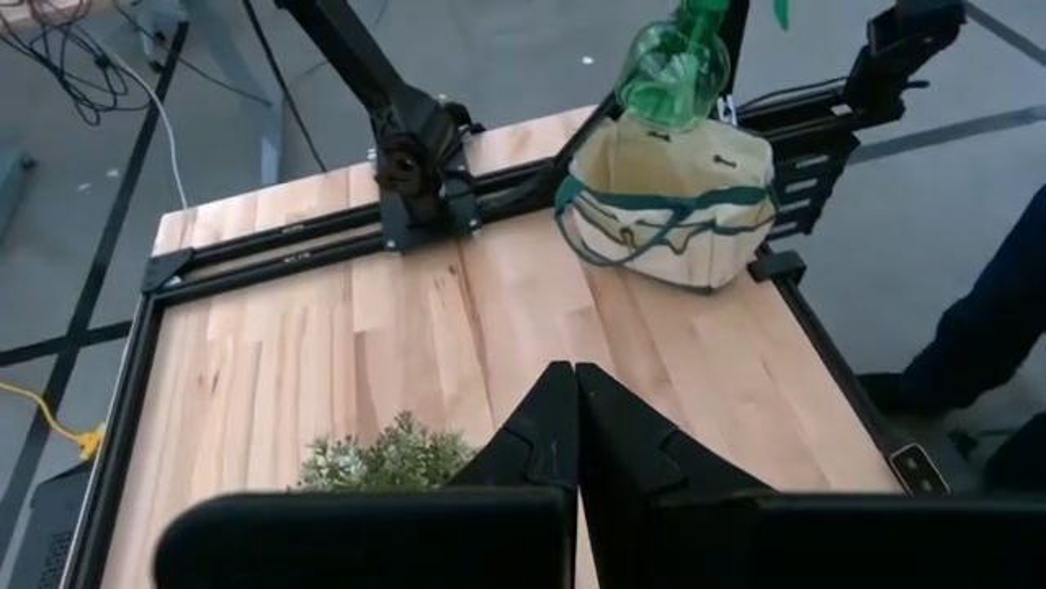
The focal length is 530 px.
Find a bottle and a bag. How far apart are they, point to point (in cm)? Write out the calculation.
Bottle: pixel (674, 79), depth ≈ 43.3 cm
Bag: pixel (666, 193), depth ≈ 51.3 cm
Offset in the image plane ≈ 8.0 cm
Depth offset = 51.3 - 43.3 = 8.0 cm
Distance = sqrt(offset in the image plane^2 + depth offset^2) = sqrt(8.0^2 + 8.0^2) = 11.3 cm
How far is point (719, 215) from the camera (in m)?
0.496
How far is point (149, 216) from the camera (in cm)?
214.5
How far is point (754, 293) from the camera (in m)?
0.584
